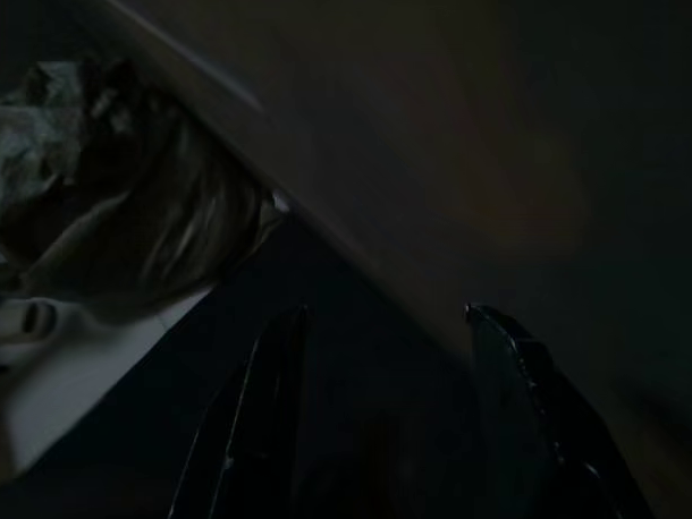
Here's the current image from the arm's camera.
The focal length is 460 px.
Depth to pixel (247, 249), please.
[a] 53.7 centimeters [b] 99.2 centimeters
b

Which is more close to camera, pixel (526, 414) or pixel (0, 426)?
[a] pixel (526, 414) [b] pixel (0, 426)
a

Depth reading at pixel (546, 428)?
[a] 7.3 centimeters [b] 5.1 centimeters [c] 3.6 centimeters [d] 10.5 centimeters
a

